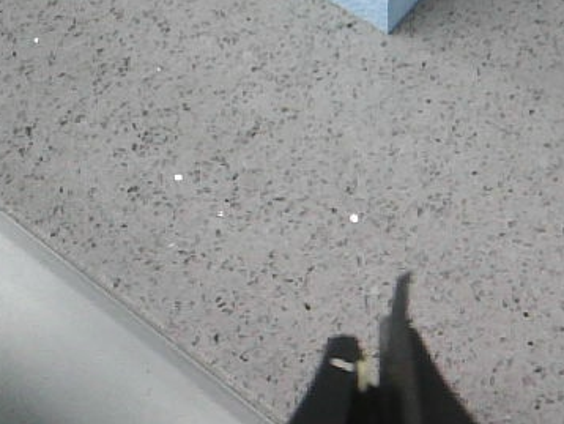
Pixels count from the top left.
Point (292, 396) — depth?
1) 28.1 cm
2) 16.3 cm

1

Which is farther away in this picture, point (451, 295) or point (317, 22)?
1) point (317, 22)
2) point (451, 295)

1

Could you work out the distance between point (153, 282) and point (317, 22)?
1) 58.5 cm
2) 35.7 cm
3) 13.3 cm
4) 21.8 cm

3

